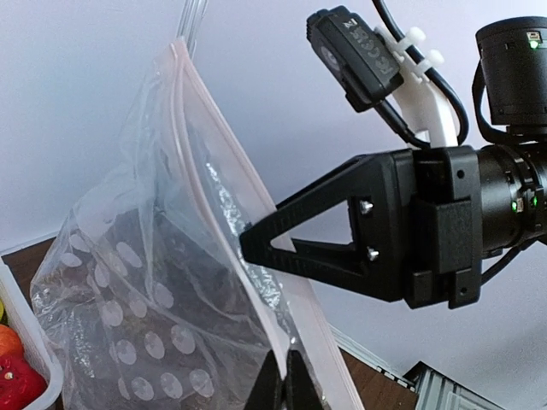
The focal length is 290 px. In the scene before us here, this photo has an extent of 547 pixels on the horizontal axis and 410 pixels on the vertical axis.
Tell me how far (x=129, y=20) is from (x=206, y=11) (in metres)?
0.163

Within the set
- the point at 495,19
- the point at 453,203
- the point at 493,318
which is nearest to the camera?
the point at 453,203

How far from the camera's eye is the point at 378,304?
458mm

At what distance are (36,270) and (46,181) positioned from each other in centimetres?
17.0

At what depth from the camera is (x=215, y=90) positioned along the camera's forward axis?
528 mm

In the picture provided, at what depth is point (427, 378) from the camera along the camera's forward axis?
0.422 meters

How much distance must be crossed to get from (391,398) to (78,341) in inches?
17.61

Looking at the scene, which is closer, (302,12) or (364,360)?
(302,12)

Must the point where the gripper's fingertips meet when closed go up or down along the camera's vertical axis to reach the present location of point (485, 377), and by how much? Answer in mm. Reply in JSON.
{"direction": "down", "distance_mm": 255}

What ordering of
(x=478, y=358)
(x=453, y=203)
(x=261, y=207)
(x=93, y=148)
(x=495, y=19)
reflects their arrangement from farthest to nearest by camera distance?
(x=93, y=148) > (x=478, y=358) > (x=495, y=19) > (x=261, y=207) > (x=453, y=203)

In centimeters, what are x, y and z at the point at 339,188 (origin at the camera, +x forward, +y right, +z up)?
(11.6, 2.4, 1.0)

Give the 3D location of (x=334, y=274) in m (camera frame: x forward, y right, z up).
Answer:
(0.125, 0.024, -0.027)

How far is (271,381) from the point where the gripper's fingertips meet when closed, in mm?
23

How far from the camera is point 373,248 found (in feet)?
0.383

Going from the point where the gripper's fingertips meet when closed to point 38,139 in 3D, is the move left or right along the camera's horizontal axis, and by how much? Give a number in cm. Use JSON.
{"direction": "left", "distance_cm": 43.4}

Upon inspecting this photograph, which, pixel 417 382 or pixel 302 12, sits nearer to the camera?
pixel 302 12

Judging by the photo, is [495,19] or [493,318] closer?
[495,19]

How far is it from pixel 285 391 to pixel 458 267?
7.7cm

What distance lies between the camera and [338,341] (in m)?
0.478

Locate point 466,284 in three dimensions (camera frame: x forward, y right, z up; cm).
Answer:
(9.4, 7.2, -2.8)

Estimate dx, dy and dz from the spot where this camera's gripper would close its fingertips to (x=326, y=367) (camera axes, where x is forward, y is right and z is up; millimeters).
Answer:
(8, 17, -7)

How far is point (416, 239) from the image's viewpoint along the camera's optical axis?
0.360ft

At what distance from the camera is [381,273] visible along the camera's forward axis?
0.117 m

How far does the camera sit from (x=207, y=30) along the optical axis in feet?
1.632

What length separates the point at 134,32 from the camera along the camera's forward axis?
16.89 inches

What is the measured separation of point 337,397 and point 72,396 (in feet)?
0.929

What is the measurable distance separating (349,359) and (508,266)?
0.297 meters
